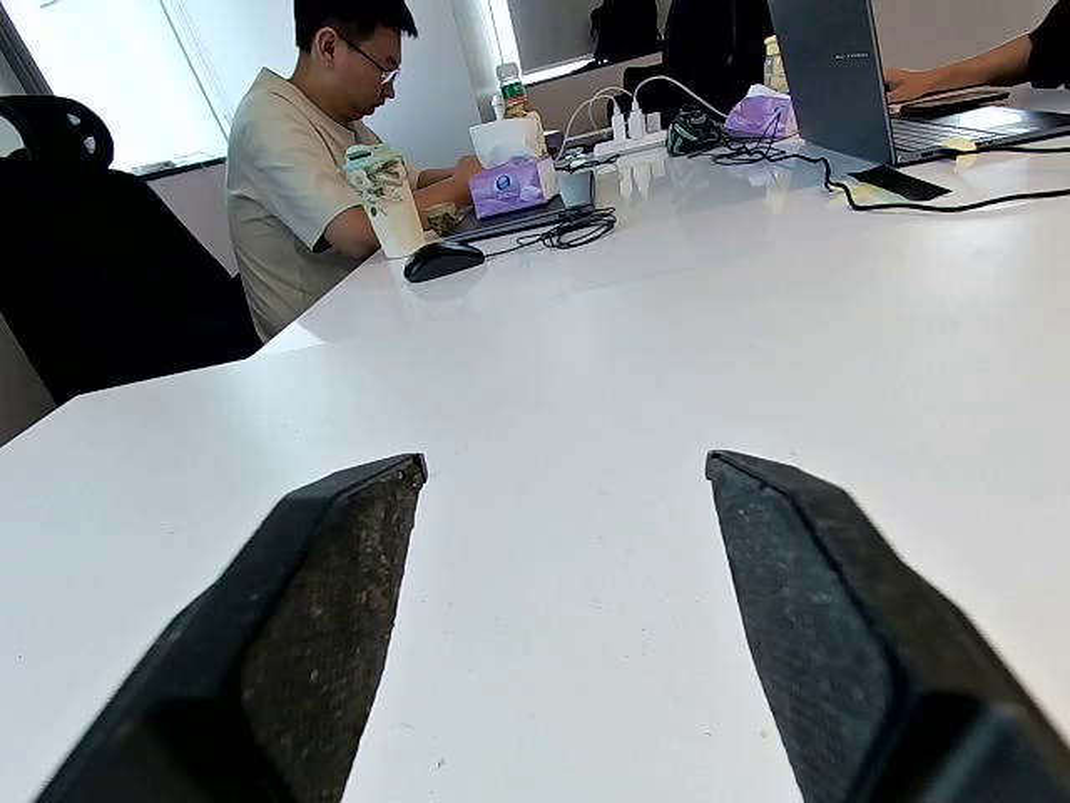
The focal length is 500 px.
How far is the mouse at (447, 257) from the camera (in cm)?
66.0
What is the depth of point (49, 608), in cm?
27.6
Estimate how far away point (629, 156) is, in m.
1.107
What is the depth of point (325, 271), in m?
0.938
